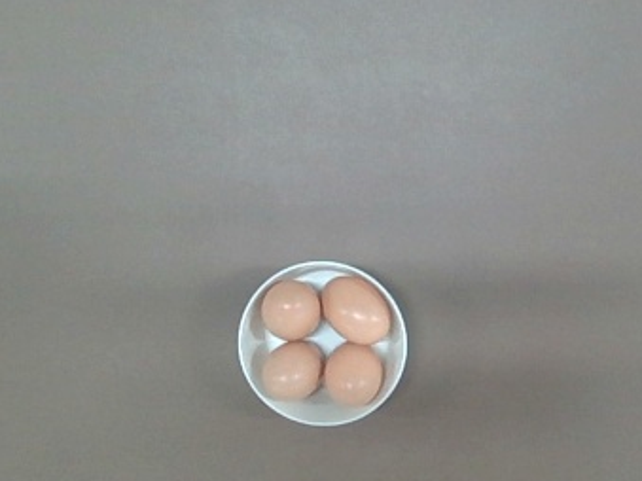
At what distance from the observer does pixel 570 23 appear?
1.719 feet

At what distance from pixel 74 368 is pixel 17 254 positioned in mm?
98

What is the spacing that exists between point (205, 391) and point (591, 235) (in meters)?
0.321

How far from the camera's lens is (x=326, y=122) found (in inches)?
21.58

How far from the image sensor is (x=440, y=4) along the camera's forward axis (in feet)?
1.745

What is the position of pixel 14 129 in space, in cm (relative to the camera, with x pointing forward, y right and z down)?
(57.1, -22.8, -8.2)

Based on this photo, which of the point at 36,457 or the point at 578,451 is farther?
the point at 36,457

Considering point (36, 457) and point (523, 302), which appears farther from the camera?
point (36, 457)

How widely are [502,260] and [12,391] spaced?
0.397m

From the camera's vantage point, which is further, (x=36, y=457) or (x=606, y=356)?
(x=36, y=457)

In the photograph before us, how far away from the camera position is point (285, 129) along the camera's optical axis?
0.552m

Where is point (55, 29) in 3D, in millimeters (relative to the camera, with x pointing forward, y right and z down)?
(560, -193, -154)

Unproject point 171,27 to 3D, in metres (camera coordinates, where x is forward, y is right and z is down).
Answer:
(0.552, -0.108, -0.155)

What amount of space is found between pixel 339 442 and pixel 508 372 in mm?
143

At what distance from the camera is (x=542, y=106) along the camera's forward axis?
0.532 metres

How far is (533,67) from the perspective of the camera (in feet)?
1.738

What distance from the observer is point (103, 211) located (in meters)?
0.571

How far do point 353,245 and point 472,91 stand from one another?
0.472ft

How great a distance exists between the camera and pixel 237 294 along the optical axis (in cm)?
56.9

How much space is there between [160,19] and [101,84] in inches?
2.54

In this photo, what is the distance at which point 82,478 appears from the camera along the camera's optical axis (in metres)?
0.596
